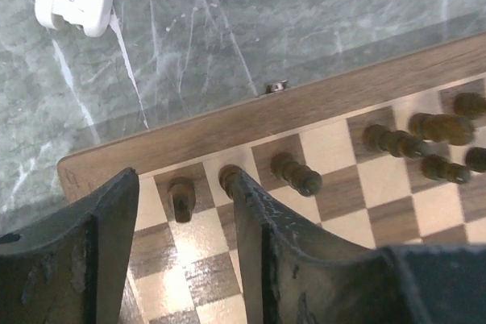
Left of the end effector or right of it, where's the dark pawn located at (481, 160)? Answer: For the dark pawn located at (481, 160), it's right.
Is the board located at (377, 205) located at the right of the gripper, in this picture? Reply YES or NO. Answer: YES.
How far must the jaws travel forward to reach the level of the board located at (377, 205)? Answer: Roughly 2.4 cm ahead of the tips.
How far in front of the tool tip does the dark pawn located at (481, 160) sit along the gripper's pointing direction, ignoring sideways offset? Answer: It's 4.1 cm.
